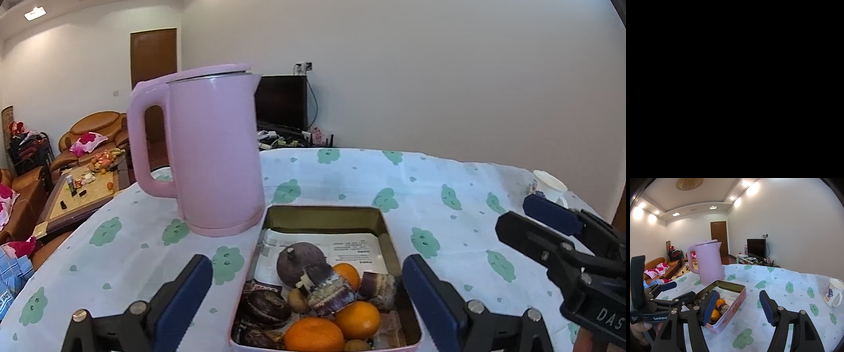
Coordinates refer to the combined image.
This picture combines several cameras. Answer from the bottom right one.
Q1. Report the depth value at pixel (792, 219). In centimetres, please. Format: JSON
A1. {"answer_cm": 96.0}

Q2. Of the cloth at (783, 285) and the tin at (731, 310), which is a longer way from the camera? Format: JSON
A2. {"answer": "cloth"}

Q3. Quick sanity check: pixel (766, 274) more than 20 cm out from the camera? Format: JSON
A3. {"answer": true}

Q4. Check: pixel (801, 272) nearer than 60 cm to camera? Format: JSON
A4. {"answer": false}

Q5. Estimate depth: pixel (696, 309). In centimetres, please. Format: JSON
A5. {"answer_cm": 6.8}

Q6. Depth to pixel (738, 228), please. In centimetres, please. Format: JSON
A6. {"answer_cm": 293.0}

